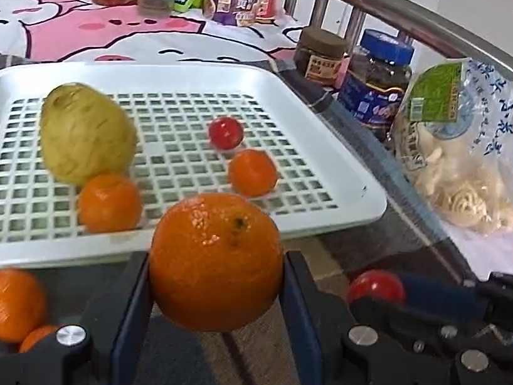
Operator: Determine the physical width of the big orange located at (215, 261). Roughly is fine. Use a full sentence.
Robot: From the image, the width of the big orange located at (215, 261) is estimated at 4 centimetres.
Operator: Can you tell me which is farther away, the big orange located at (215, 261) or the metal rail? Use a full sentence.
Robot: From the camera's viewpoint, the farther of the big orange located at (215, 261) and the metal rail is the metal rail.
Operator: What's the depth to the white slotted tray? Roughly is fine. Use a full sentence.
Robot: Seen from the camera, the white slotted tray lies at a depth of 24 centimetres.
